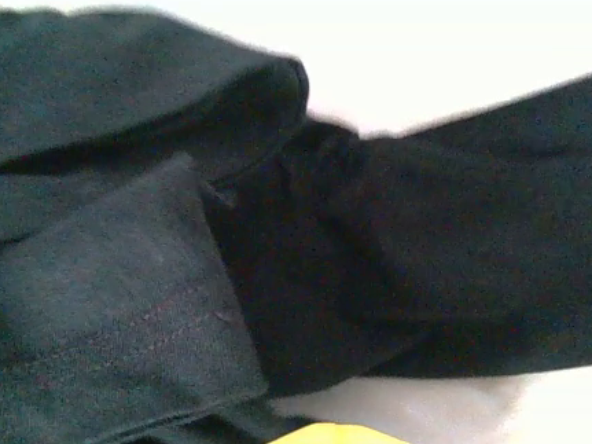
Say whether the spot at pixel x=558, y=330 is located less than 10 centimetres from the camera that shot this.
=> no
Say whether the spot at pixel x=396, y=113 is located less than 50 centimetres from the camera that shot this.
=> yes
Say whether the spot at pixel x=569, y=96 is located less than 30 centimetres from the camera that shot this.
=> yes
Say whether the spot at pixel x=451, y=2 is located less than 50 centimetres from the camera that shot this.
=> yes
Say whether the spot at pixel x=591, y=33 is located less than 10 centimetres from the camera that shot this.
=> no
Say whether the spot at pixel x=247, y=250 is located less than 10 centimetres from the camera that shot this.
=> no
